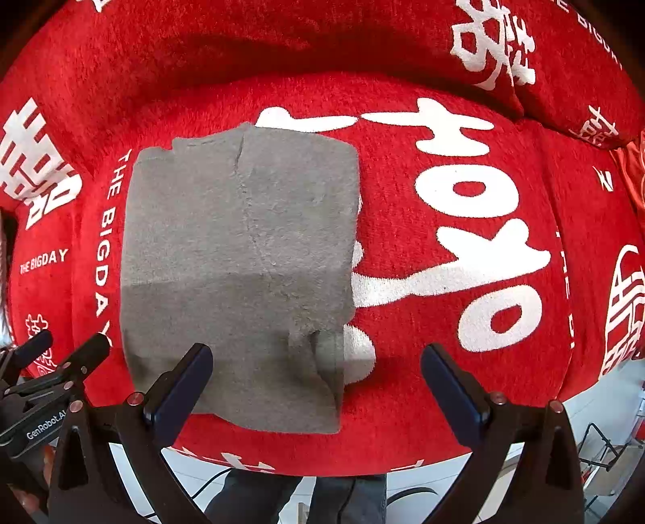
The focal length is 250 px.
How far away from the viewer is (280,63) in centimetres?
21.4

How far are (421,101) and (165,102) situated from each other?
13.42 inches

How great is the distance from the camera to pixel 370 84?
0.240 metres

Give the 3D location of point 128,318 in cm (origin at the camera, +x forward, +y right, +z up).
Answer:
(17.2, -16.8, -3.8)

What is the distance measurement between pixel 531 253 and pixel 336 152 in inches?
8.91

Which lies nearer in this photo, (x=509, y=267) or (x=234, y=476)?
(x=509, y=267)

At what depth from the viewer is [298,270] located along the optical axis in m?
0.163

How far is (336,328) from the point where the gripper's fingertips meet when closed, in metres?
0.026

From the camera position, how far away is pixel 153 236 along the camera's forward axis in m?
0.179

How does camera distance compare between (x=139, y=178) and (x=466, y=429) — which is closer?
(x=466, y=429)

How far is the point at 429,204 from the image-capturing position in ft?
0.684

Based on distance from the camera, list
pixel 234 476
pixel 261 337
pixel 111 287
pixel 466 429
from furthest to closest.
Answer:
pixel 234 476 → pixel 111 287 → pixel 261 337 → pixel 466 429

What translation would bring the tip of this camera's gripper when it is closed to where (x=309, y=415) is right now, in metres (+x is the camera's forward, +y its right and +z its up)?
(0.025, -0.007, -0.061)

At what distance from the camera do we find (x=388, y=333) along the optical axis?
19.6 centimetres

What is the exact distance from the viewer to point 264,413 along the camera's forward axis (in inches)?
6.16

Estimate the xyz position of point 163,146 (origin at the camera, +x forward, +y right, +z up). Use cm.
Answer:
(25.7, -21.0, 17.6)

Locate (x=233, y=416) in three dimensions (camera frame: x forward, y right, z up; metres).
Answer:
(0.158, -0.064, -0.106)

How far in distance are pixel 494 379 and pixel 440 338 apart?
8.1 cm

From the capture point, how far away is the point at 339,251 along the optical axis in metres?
0.162

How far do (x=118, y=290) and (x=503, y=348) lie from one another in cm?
42.3

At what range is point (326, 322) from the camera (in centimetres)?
15.4

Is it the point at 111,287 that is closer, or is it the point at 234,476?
the point at 111,287

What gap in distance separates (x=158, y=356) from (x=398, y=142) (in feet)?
0.987

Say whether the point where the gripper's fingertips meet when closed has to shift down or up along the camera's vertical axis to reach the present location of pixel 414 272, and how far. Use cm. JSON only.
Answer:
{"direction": "up", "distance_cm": 3.9}

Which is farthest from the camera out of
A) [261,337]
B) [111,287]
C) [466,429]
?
[111,287]

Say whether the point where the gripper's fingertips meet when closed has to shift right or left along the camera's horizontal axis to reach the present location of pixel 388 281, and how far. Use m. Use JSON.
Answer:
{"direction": "right", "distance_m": 0.058}

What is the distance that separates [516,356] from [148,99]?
1.787ft
